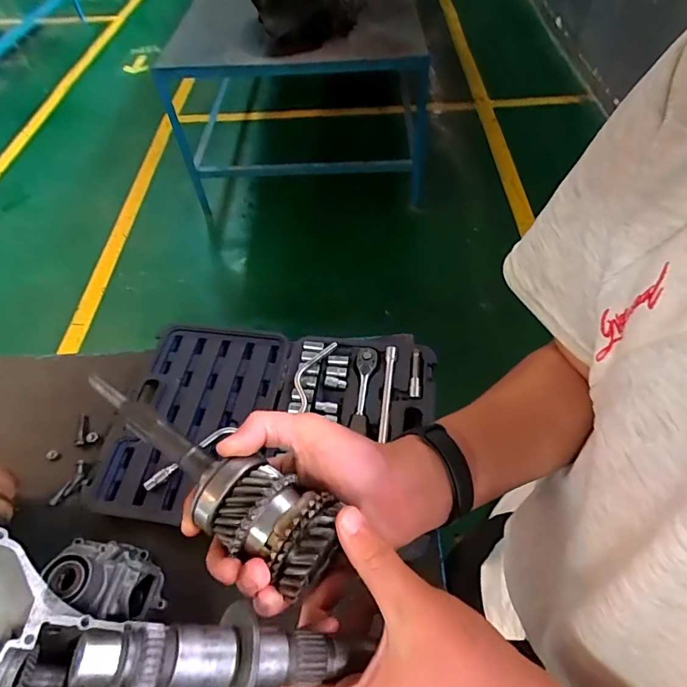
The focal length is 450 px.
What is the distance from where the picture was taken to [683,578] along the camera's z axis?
0.19 meters

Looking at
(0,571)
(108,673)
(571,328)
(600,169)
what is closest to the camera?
(108,673)

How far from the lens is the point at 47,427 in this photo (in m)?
0.84

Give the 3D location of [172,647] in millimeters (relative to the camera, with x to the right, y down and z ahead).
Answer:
(-71, 126, 187)

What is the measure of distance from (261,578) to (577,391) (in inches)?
10.86

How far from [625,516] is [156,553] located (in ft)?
2.31

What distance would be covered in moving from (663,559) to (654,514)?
2.2 cm

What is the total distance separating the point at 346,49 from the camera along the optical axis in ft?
5.42

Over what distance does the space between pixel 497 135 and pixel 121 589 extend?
8.940 ft

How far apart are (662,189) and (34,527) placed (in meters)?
0.95

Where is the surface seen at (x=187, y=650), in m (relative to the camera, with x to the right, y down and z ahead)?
(-0.066, 0.129, 0.189)

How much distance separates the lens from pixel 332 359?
2.767 ft

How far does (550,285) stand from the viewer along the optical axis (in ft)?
1.11

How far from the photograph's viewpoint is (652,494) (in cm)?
21.1

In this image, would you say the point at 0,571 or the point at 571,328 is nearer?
the point at 571,328

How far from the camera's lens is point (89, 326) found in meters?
1.89

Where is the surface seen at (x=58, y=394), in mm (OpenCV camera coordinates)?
(-556, 100, 876)

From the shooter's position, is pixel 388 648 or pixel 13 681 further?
pixel 13 681

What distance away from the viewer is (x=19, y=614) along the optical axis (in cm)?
53.1

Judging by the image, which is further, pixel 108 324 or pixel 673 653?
pixel 108 324

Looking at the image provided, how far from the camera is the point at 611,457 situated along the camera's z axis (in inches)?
9.45

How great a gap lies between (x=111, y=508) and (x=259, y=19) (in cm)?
181.1

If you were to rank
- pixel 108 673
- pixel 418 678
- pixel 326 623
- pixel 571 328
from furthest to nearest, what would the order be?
1. pixel 571 328
2. pixel 326 623
3. pixel 418 678
4. pixel 108 673
